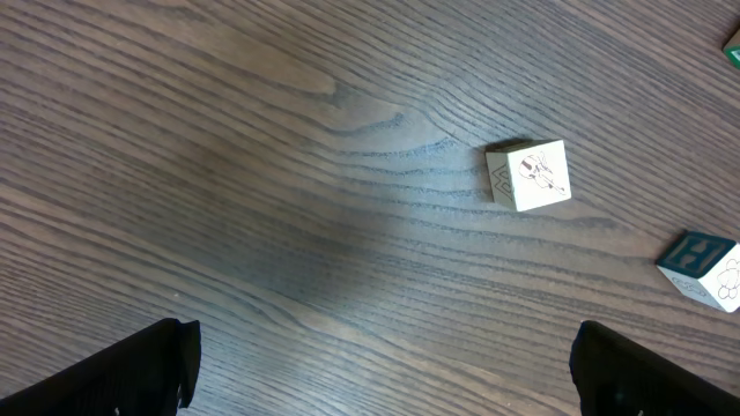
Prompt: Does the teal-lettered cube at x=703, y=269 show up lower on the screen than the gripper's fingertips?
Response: no

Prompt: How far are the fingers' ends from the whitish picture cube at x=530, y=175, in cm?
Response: about 13 cm

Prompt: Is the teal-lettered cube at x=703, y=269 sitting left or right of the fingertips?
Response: right

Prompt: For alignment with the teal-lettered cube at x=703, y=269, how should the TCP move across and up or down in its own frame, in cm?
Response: right by 19 cm and down by 5 cm

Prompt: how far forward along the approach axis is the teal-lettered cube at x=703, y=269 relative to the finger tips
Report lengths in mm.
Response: about 104 mm

